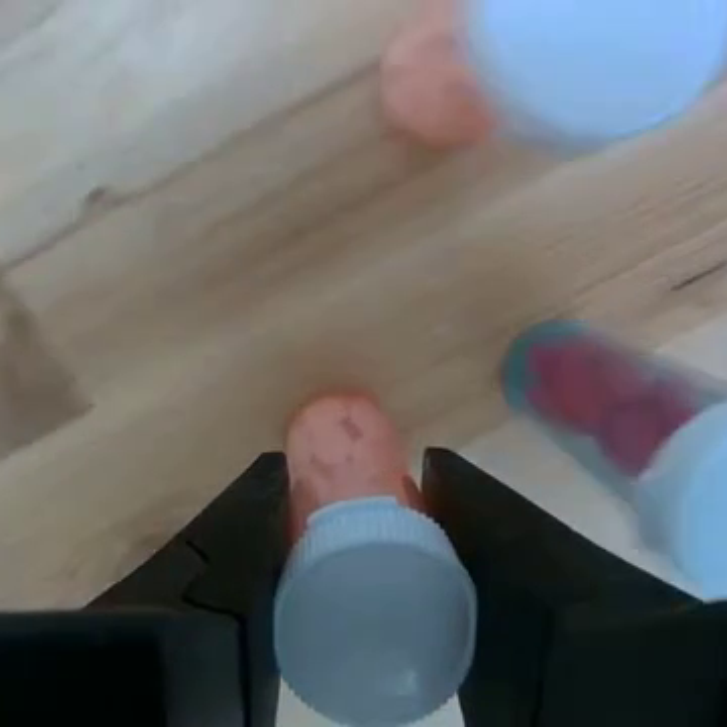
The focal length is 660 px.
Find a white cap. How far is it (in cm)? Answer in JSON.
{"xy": [374, 604], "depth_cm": 7.3}
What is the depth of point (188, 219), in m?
0.127
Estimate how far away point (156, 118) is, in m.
0.122
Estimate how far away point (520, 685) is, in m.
0.064
